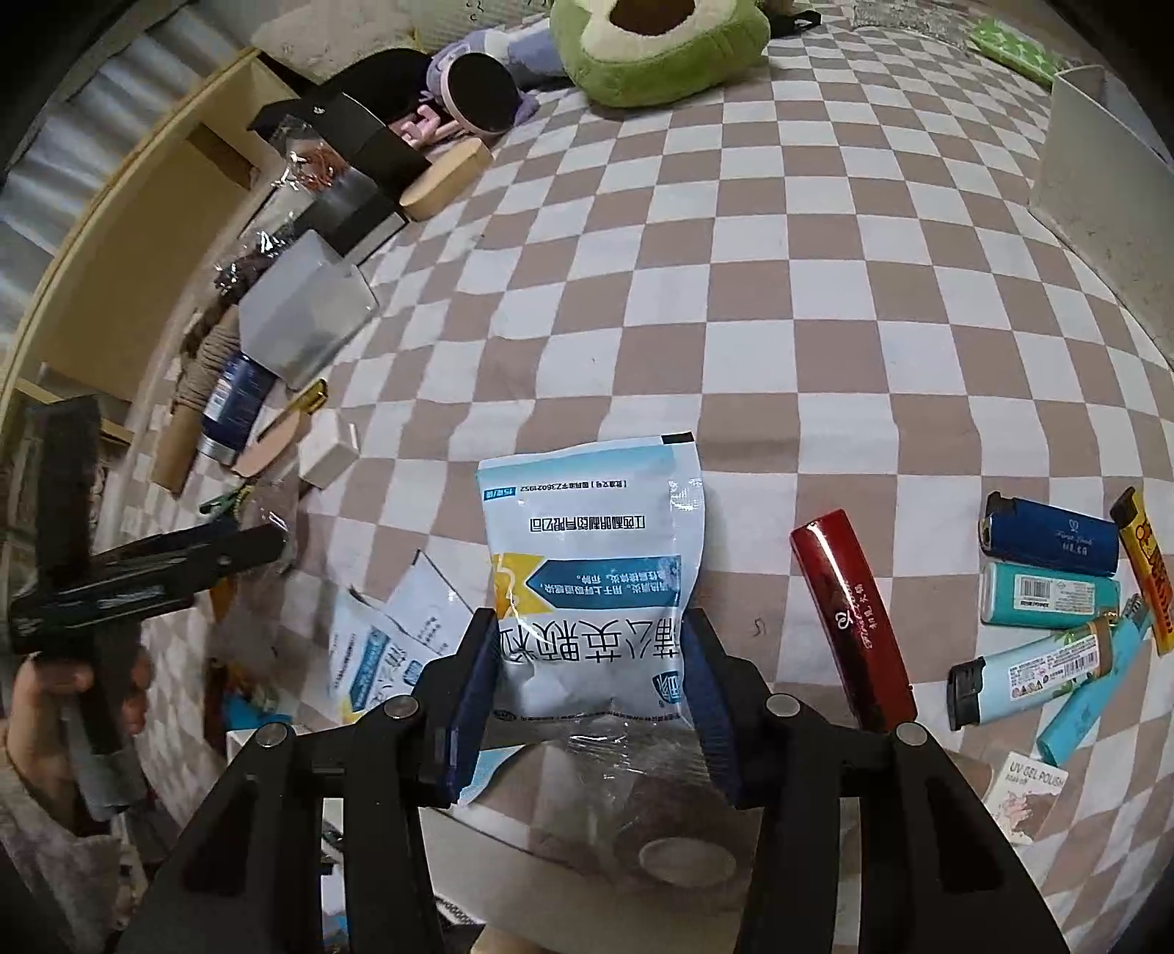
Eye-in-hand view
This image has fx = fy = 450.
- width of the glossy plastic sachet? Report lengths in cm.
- 5.2 cm
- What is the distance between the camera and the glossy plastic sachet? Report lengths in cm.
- 11.3 cm
